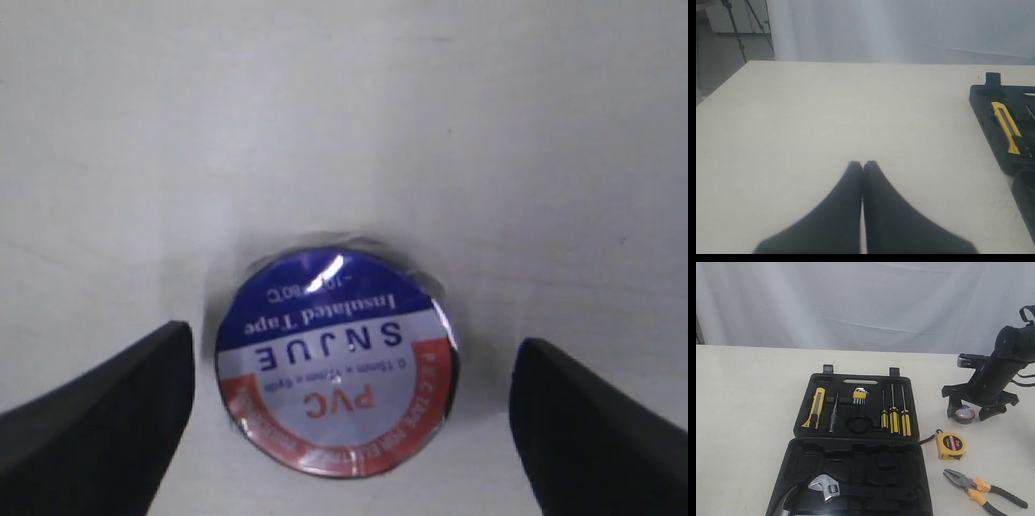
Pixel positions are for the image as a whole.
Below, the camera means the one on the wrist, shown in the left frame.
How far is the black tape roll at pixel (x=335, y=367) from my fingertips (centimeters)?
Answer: 1.1 centimeters
